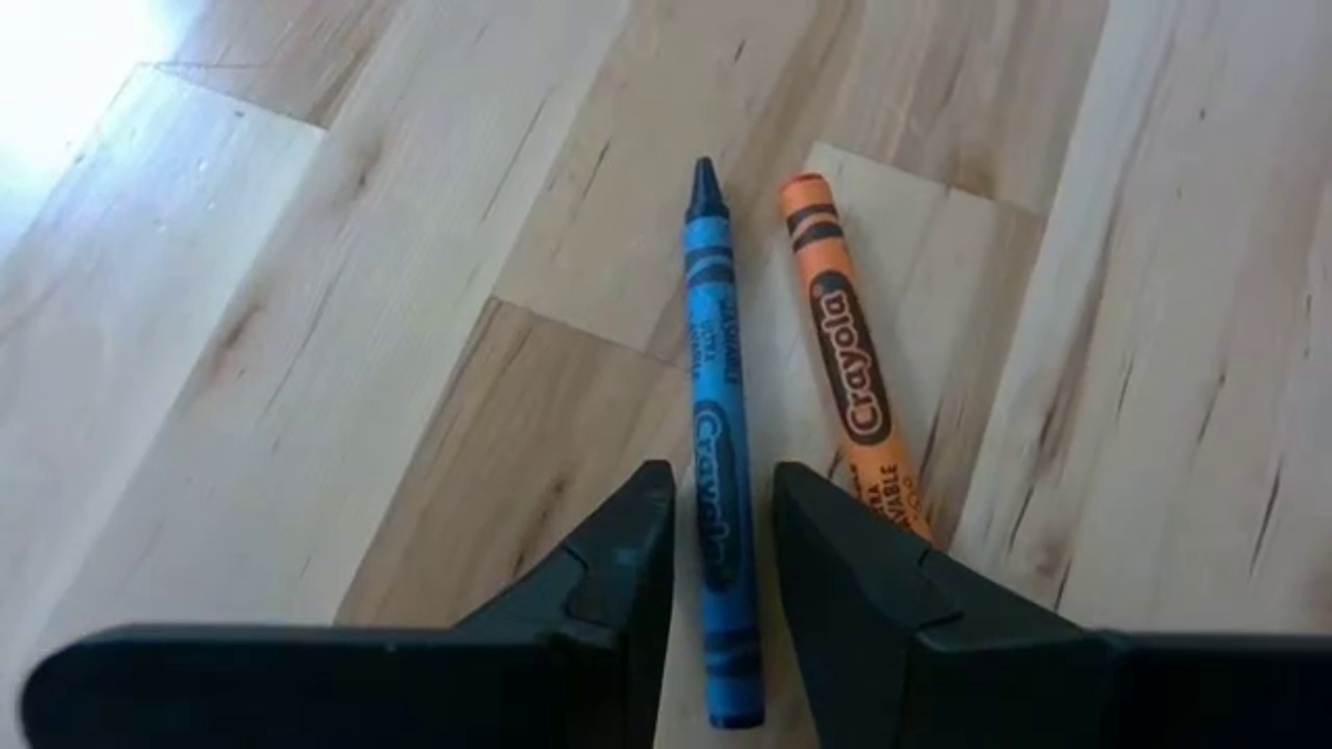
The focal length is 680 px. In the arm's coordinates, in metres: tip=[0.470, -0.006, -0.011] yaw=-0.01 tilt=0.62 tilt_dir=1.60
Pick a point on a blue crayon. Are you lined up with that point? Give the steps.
Blue crayon: at (710, 396)
Going straight down, the gripper lands at: (732, 497)
Offset right in the picture ~ -0.003 m
Offset up in the picture ~ 0.015 m
Picture right, in the arm's axes = (cos(yaw), sin(yaw)) = (cos(-0.01), sin(-0.01)) = (1.000, -0.010)
Picture up, in the arm's axes = (-sin(yaw), cos(yaw)) = (0.010, 1.000)
Move = offset right * picture right + offset up * picture up = -0.003 * (1.000, -0.010) + 0.015 * (0.010, 1.000) = (-0.003, 0.015) m
Goal = tip + move = (0.470, -0.006) + (-0.003, 0.015) = (0.467, 0.009) m
Length of the move = sqrt((-0.003)**2 + 0.015**2) = 0.015 m
Lined up (within 0.02 m)? 0.015 < 0.02, so yes
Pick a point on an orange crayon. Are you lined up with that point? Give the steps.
Orange crayon: at (852, 375)
Going straight down, the gripper lands at: (732, 497)
Offset right in the picture ~ 0.020 m
Offset up in the picture ~ 0.018 m
Picture right, in the arm's axes = (cos(yaw), sin(yaw)) = (cos(-0.01), sin(-0.01)) = (1.000, -0.010)
Picture up, in the arm's axes = (-sin(yaw), cos(yaw)) = (0.010, 1.000)
Move = offset right * picture right + offset up * picture up = 0.020 * (1.000, -0.010) + 0.018 * (0.010, 1.000) = (0.020, 0.018) m
Goal = tip + move = (0.470, -0.006) + (0.020, 0.018) = (0.490, 0.012) m
Length of the move = sqrt(0.020**2 + 0.018**2) = 0.027 m
Lined up (within 0.02 m)? 0.027 >= 0.02, so no
